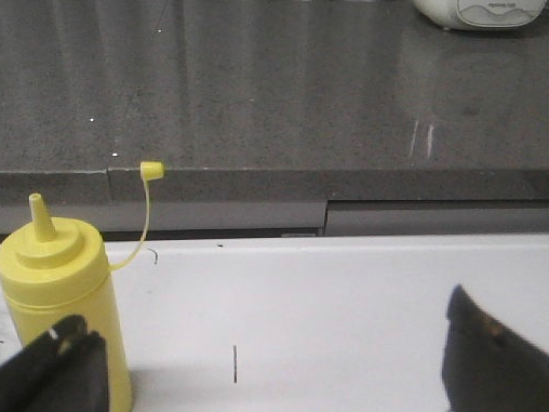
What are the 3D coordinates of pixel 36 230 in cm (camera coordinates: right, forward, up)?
(-13.5, 30.0, -1.4)

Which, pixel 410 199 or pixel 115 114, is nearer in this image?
pixel 410 199

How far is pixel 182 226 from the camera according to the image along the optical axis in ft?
1.90

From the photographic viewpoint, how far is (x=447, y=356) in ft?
0.38

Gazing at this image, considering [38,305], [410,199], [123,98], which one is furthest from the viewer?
[123,98]

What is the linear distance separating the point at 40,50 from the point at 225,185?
16.39 inches

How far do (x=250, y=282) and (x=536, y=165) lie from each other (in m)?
0.32

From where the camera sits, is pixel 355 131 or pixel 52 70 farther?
pixel 52 70

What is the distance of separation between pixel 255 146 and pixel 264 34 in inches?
14.62

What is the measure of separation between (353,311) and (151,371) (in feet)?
0.63

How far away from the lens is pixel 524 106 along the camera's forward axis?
2.237ft

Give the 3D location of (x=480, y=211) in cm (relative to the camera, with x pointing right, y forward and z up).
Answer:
(23.0, 60.4, -0.6)

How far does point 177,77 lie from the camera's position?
71.0cm

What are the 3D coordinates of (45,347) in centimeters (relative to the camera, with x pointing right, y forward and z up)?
(-4.1, 9.4, -2.5)

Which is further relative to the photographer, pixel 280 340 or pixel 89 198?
pixel 89 198

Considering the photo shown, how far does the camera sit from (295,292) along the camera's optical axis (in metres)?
0.53

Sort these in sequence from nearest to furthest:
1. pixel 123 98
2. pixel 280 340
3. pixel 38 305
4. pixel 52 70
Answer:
1. pixel 38 305
2. pixel 280 340
3. pixel 123 98
4. pixel 52 70

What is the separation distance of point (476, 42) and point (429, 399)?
63.8 centimetres

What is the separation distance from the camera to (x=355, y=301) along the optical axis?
51.9 cm

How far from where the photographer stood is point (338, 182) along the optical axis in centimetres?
54.7

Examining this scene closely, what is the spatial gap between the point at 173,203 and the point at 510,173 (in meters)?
0.35

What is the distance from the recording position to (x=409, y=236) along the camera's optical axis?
1.985 feet

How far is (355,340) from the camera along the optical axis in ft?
1.58
